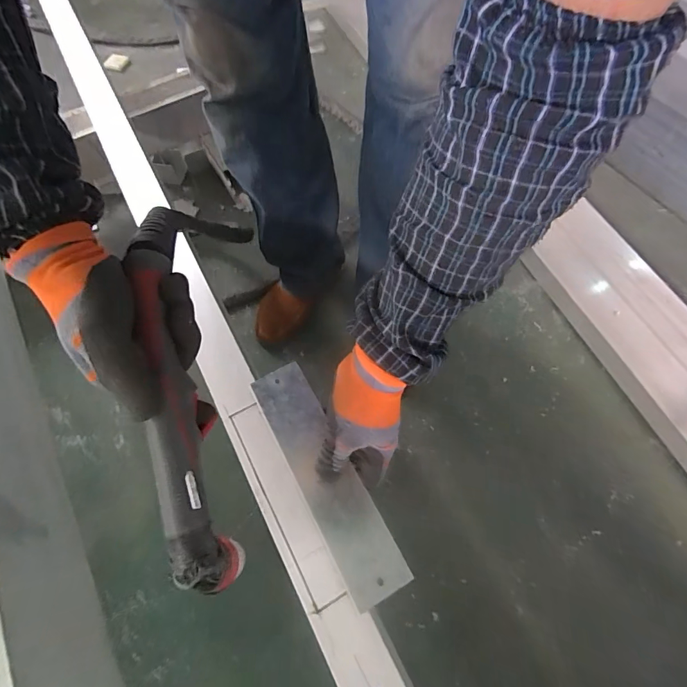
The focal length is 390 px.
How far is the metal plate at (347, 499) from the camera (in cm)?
39.9
